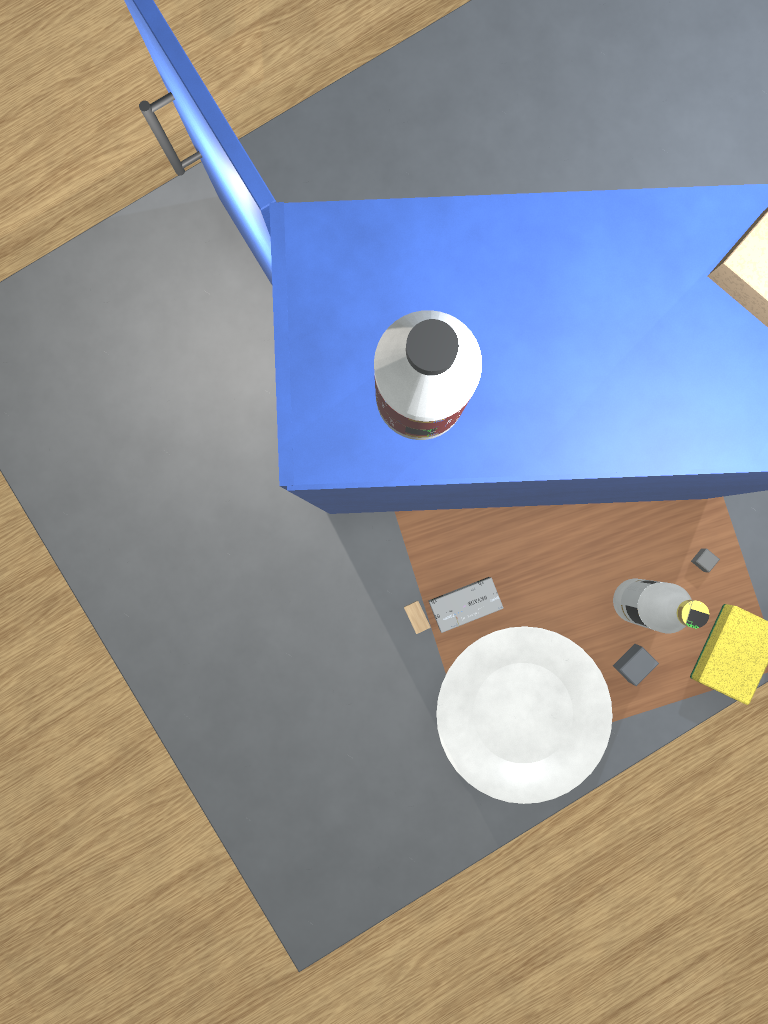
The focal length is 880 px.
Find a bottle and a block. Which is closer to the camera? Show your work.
Bottle: pixel (425, 373), depth ≈ 51.0 cm
Block: pixel (635, 664), depth ≈ 114.9 cm
Depths: 51.0 < 114.9
Answer: bottle
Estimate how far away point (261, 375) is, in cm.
120.2
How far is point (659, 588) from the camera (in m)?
1.045
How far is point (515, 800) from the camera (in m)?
1.164
